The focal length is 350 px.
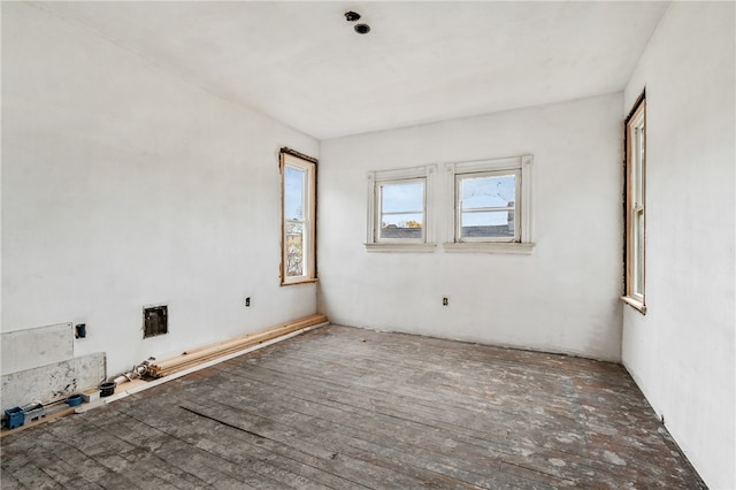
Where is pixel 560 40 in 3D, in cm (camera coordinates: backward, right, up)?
(-289, 161, 171)

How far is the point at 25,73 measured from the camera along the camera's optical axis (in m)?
2.50

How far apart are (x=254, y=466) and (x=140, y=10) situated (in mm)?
3211

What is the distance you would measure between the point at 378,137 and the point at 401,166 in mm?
606

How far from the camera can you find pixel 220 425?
2.41 meters

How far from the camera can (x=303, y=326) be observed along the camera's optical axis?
5047mm

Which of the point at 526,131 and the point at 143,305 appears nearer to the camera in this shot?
the point at 143,305

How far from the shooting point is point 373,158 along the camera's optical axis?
5.26 meters

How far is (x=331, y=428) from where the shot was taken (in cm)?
238

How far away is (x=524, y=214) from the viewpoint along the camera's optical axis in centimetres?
427

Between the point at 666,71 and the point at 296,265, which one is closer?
the point at 666,71

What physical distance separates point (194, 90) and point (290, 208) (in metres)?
2.02

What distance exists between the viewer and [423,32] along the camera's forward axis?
279 centimetres

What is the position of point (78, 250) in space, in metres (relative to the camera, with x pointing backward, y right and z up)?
(-2.79, -2.34, -0.04)

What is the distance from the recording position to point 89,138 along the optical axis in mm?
2854

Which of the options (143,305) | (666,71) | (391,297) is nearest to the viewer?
(666,71)

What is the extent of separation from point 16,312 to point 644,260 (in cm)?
485

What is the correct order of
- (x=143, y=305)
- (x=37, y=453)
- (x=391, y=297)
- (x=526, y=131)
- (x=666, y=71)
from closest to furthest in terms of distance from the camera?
(x=37, y=453) → (x=666, y=71) → (x=143, y=305) → (x=526, y=131) → (x=391, y=297)

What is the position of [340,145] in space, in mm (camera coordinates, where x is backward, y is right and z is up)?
(-5496, -429, 1581)

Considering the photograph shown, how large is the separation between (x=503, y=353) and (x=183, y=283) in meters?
3.68

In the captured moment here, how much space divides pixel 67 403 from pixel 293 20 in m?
3.37

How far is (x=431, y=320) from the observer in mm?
4805
